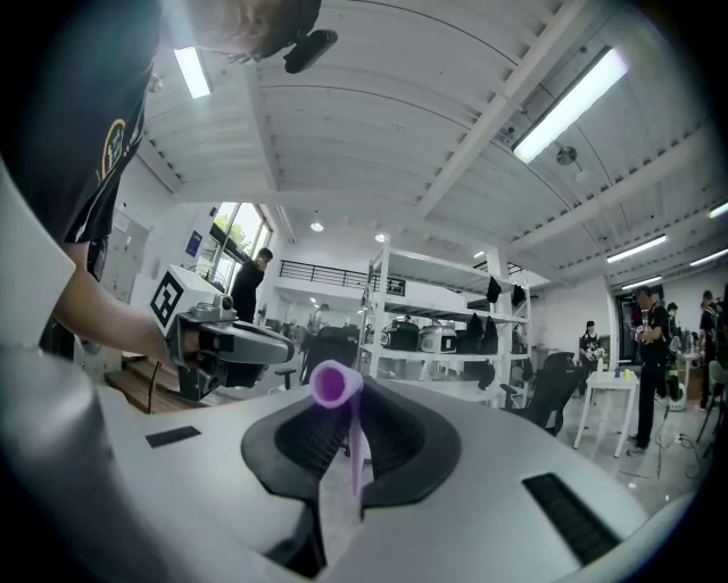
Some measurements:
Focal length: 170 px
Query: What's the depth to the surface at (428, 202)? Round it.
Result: 187 centimetres
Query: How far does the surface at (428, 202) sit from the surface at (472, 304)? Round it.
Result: 365 centimetres
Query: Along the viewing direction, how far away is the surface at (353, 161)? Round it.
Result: 161 centimetres
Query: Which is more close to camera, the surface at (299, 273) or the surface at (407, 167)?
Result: The surface at (407, 167)
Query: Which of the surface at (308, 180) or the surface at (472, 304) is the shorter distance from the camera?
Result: The surface at (308, 180)
